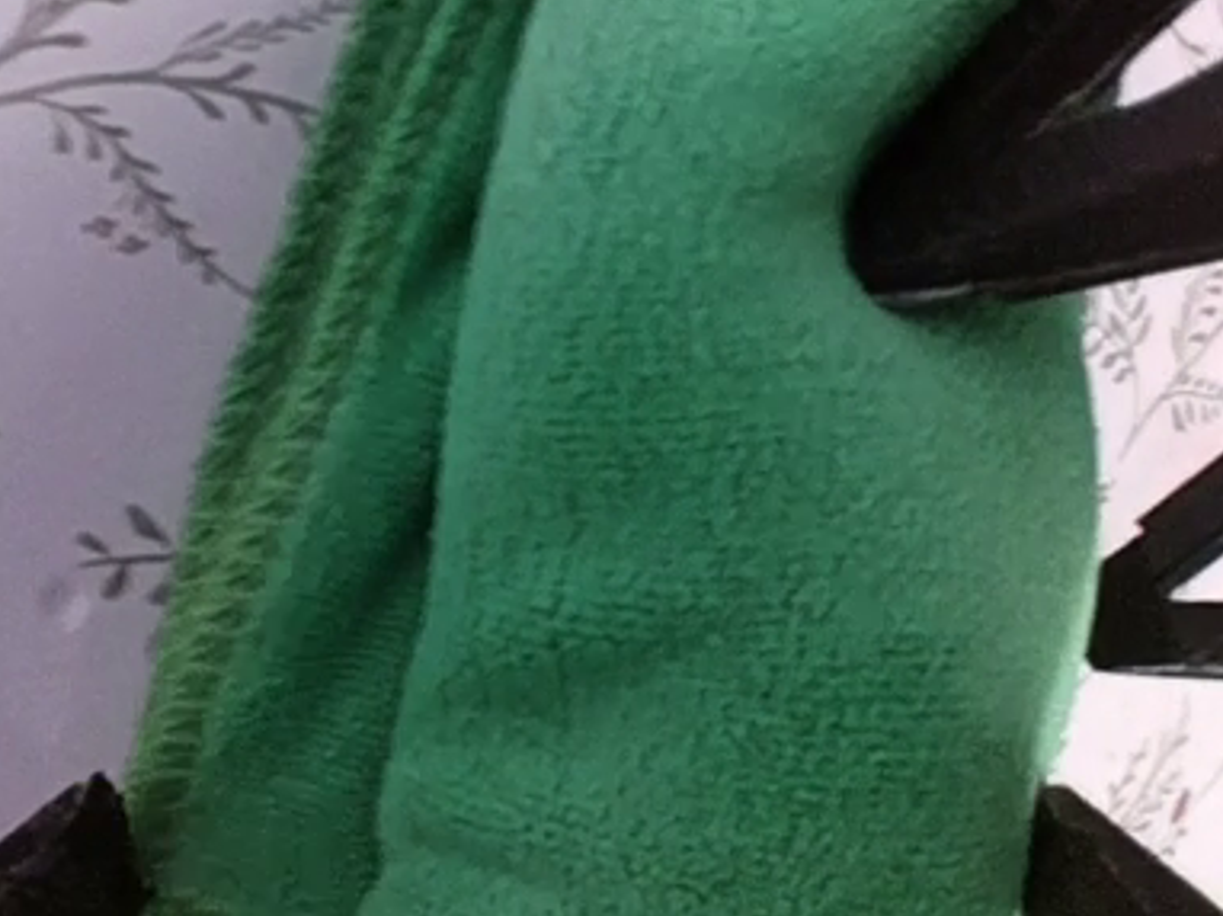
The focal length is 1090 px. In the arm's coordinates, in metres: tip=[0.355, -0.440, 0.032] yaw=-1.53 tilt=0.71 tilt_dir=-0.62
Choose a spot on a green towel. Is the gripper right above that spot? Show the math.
Green towel: at (734, 642)
Spot straight below the gripper: (568, 857)
Offset right in the picture ≈ 0.005 m
Offset up in the picture ≈ 0.025 m
Picture right, in the arm's axes = (cos(yaw), sin(yaw)) = (cos(-1.53), sin(-1.53)) = (0.041, -0.999)
Picture up, in the arm's axes = (-sin(yaw), cos(yaw)) = (0.999, 0.041)
Move = offset right * picture right + offset up * picture up = 0.005 * (0.041, -0.999) + 0.025 * (0.999, 0.041) = (0.025, -0.004) m
New position = tip + move = (0.355, -0.440) + (0.025, -0.004) = (0.380, -0.444) m
Distance to move = sqrt(0.025^2 + (-0.004)^2) = 0.025 m
Lined up (within 0.02 m)? 0.025 >= 0.02, so no
